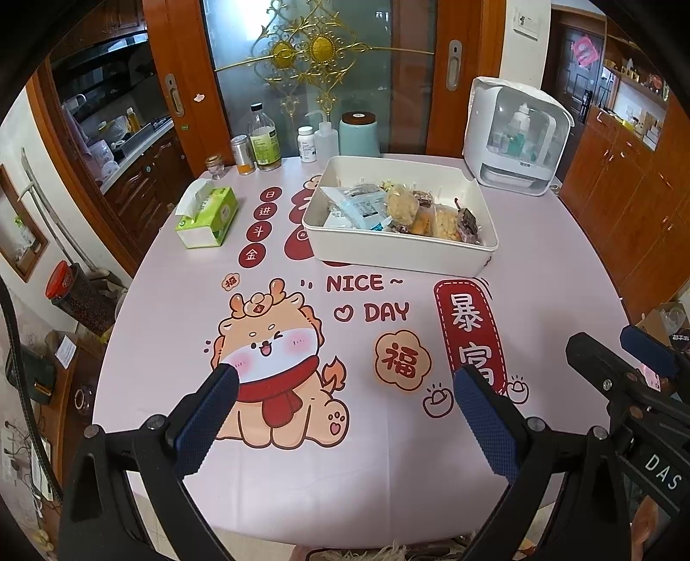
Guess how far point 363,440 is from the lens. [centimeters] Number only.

30.0

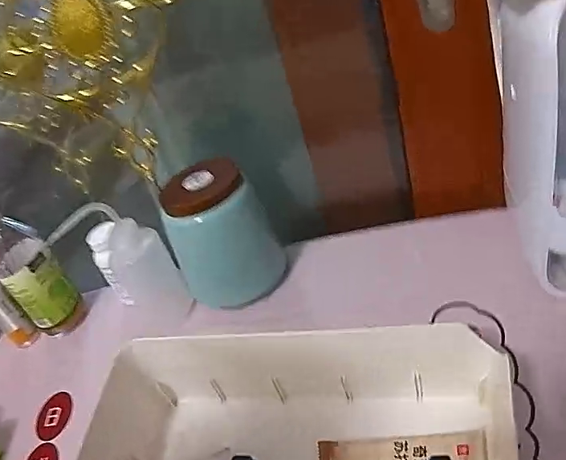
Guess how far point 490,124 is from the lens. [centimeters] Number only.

50.9

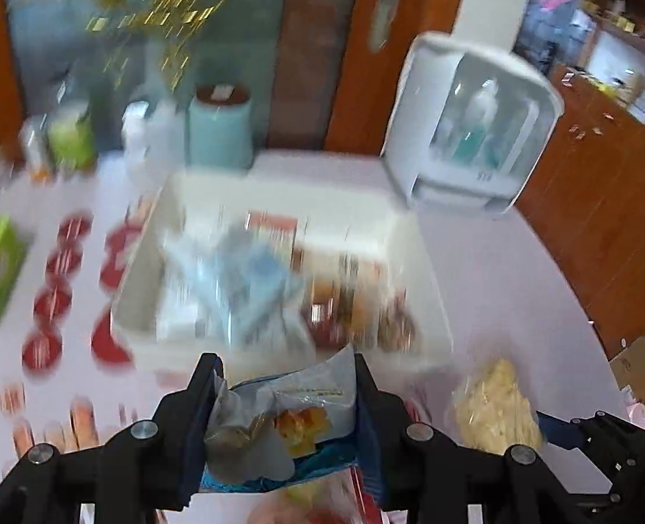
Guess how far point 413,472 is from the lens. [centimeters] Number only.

6.8

